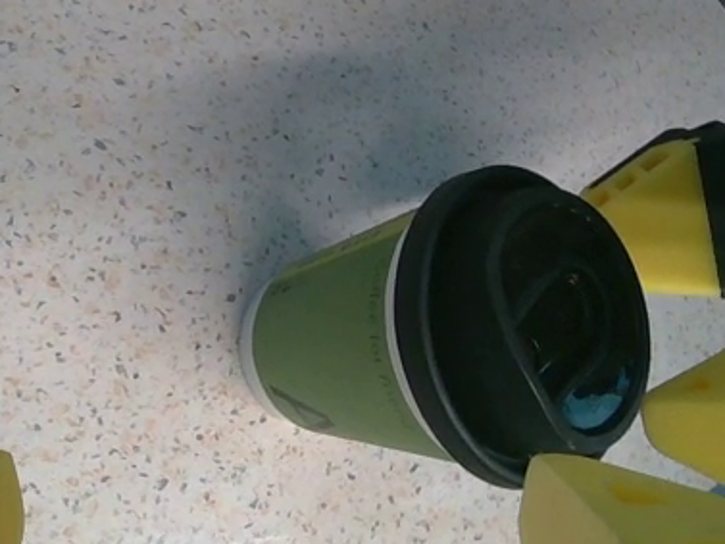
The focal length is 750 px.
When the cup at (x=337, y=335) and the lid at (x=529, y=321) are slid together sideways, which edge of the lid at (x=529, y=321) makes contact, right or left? left
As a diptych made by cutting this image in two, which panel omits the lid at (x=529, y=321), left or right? left
